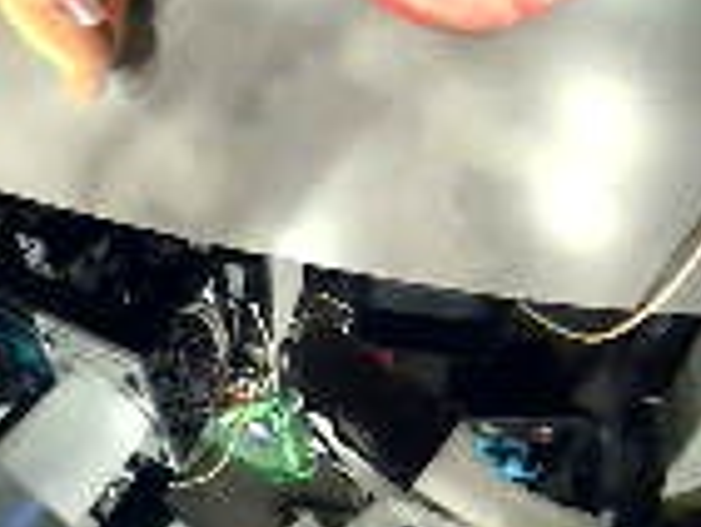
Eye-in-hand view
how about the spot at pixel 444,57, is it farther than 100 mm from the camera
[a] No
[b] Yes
[b] Yes
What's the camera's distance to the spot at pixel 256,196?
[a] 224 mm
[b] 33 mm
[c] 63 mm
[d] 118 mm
[a] 224 mm
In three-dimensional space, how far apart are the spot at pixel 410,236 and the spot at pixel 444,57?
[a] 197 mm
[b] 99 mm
[b] 99 mm
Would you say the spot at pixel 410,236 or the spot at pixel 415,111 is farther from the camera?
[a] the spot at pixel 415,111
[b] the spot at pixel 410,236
[b] the spot at pixel 410,236
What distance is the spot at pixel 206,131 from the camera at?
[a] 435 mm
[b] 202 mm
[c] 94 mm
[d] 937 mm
[b] 202 mm
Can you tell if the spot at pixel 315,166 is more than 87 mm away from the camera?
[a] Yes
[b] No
[a] Yes
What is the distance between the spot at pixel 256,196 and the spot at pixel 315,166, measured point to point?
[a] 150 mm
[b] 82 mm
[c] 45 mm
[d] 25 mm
[c] 45 mm
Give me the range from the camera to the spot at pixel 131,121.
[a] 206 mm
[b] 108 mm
[a] 206 mm
